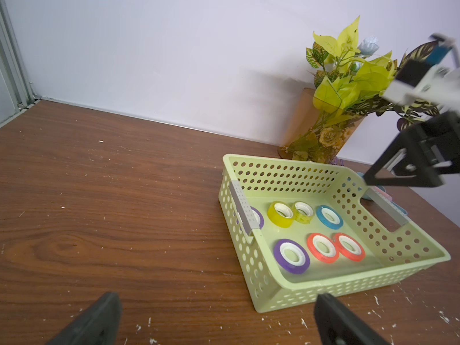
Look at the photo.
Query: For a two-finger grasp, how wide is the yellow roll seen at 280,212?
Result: 0.05 m
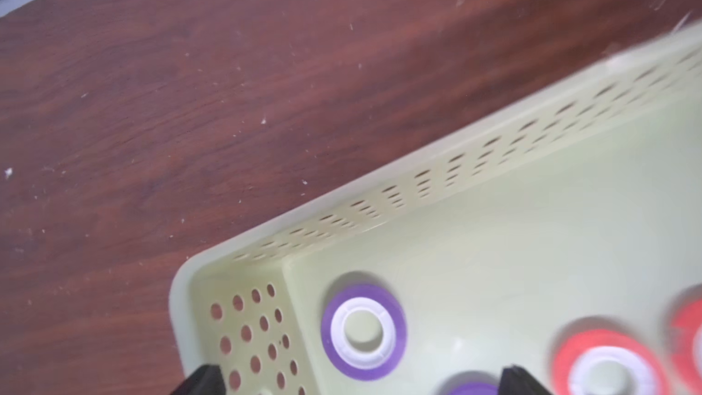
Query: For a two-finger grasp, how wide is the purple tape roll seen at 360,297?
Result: 0.05 m
